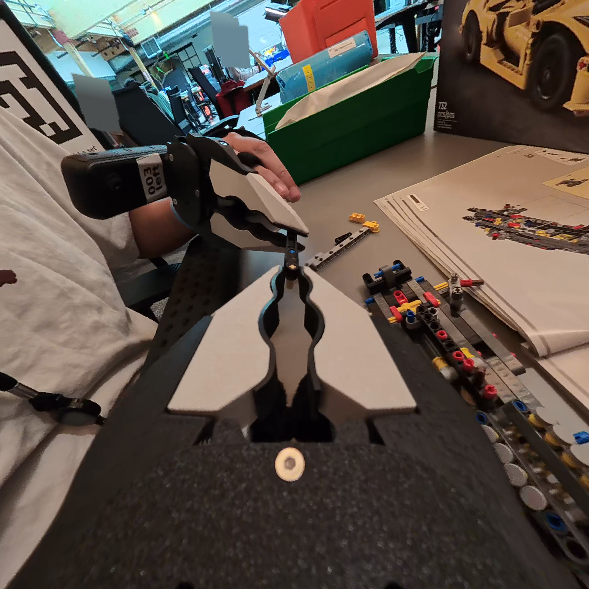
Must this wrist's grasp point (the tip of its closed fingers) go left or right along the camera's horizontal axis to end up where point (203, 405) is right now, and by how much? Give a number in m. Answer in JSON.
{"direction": "left", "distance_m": 0.023}

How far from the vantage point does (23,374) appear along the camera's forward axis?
0.207 metres

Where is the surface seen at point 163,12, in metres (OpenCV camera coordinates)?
(-2.355, -5.048, 4.427)

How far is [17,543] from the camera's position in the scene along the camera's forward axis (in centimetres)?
18.0

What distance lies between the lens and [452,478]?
51 mm

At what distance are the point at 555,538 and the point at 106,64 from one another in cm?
760.4

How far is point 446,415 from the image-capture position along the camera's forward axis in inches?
2.45

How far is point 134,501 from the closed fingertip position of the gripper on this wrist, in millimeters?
123

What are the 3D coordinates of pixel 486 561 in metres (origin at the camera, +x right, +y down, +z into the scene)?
(0.030, 0.041, 0.038)

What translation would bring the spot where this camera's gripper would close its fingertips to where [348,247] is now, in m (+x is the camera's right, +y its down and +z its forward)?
(0.067, -0.043, 0.152)

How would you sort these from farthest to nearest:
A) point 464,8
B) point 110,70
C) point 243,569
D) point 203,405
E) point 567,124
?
point 110,70
point 464,8
point 567,124
point 203,405
point 243,569

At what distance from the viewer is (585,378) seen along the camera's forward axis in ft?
0.473

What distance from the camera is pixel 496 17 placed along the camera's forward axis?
28.7 centimetres

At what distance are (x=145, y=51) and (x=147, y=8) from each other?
0.609m

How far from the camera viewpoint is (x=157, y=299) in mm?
437

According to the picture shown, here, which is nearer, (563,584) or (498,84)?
(563,584)

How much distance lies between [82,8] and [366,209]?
7.056m

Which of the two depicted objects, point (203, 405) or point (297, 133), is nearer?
point (203, 405)

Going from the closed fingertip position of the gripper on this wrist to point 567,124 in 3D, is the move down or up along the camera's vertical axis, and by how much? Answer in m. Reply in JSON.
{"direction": "up", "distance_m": 0.172}

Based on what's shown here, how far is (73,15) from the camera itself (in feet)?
13.725

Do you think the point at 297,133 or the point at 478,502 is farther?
the point at 297,133

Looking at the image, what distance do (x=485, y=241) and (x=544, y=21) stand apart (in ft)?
0.796

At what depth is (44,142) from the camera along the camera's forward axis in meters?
0.306

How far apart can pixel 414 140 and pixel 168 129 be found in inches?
54.00

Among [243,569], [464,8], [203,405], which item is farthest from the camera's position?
[464,8]

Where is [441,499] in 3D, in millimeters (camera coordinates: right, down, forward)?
(27, 37, 45)

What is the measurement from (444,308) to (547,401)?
0.079 m
